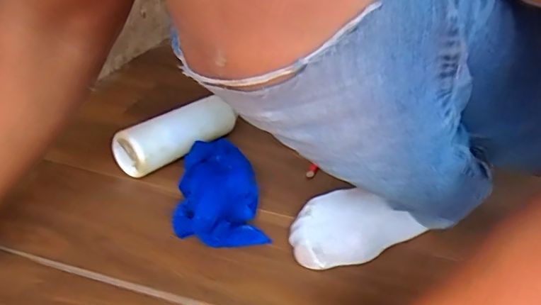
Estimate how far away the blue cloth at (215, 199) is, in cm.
53.3
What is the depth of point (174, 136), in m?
0.61
